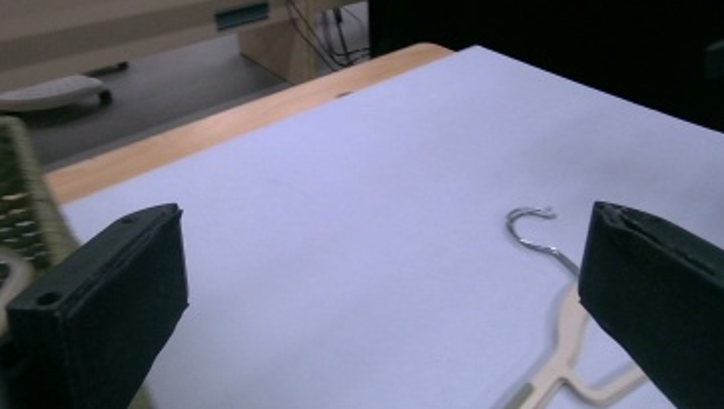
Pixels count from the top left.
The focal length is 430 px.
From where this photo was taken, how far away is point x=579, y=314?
31.6cm from the camera.
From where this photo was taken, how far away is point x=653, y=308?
7.8cm from the camera.
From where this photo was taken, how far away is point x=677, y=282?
7.3cm from the camera.
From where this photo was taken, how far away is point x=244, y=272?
33.3cm from the camera.
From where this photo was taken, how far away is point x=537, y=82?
60.2cm from the camera.
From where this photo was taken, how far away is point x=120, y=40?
126.7cm from the camera.
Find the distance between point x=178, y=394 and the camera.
I'd estimate 25.9cm.
